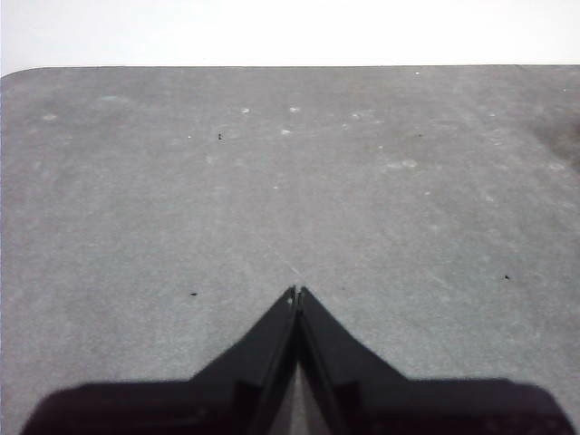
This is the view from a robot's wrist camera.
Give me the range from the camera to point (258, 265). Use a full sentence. Relative to the camera, point (258, 265) sits at a depth of 0.296 meters.
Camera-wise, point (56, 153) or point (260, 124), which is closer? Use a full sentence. Depth-wise, of point (56, 153) and point (260, 124), the nearer is point (56, 153).
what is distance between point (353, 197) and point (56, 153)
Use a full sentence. The real-world distance between point (353, 197) and point (56, 153) is approximately 0.310 meters.
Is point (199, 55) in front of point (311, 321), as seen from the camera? no
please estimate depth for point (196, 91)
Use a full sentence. Seen from the camera, point (196, 91) lies at a depth of 0.597 meters.
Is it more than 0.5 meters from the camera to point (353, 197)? no
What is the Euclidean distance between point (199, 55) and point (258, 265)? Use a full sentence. The estimated distance from point (258, 265) to point (199, 55) is 0.513 meters.
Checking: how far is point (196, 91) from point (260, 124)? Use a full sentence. From point (196, 91) to point (260, 124) it is 0.154 meters.
